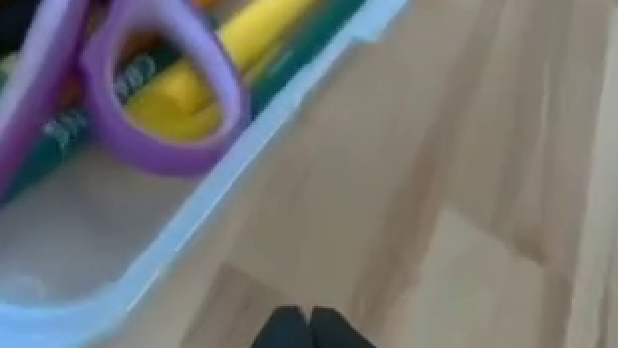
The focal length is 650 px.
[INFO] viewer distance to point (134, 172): 14.3 cm
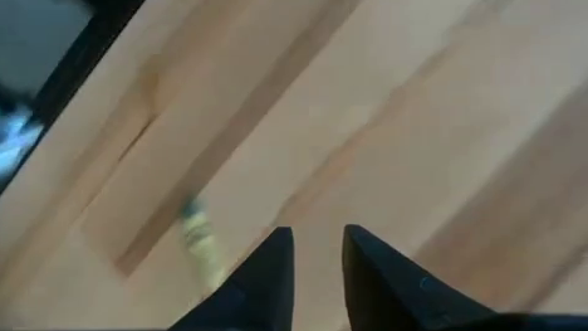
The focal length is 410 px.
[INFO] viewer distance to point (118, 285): 20.7 cm
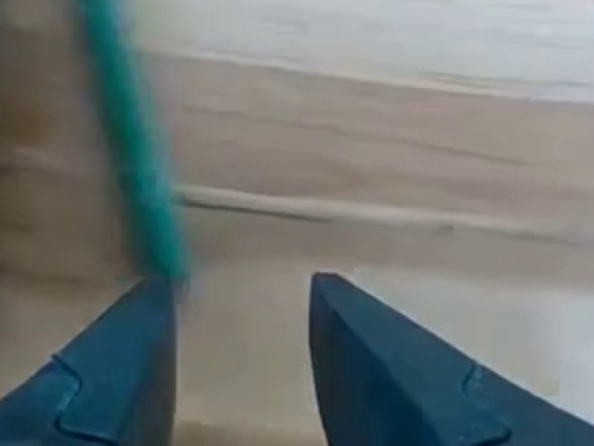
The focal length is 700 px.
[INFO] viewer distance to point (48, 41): 13.3 cm
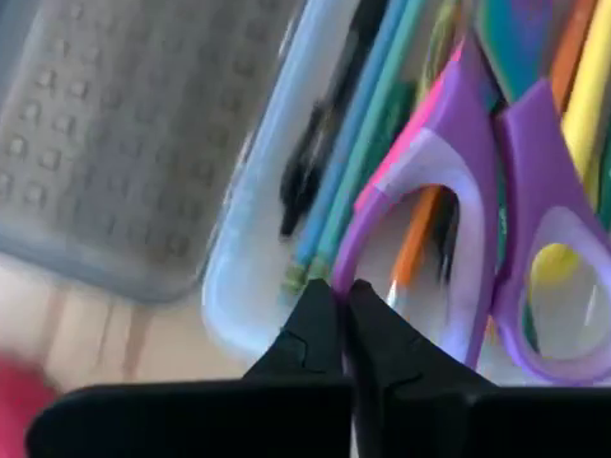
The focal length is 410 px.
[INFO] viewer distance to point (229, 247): 14.0 cm
